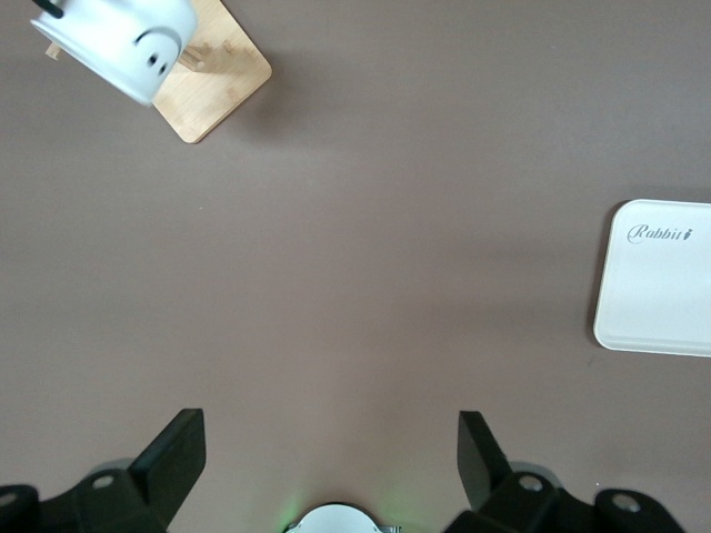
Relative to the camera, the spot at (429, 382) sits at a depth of sixty-seven centimetres.
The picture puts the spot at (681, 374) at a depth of sixty-five centimetres.
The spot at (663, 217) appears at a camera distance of sixty centimetres.
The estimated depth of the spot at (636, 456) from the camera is sixty-seven centimetres.
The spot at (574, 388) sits sixty-six centimetres from the camera.
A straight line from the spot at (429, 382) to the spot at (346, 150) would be thirty-seven centimetres long.
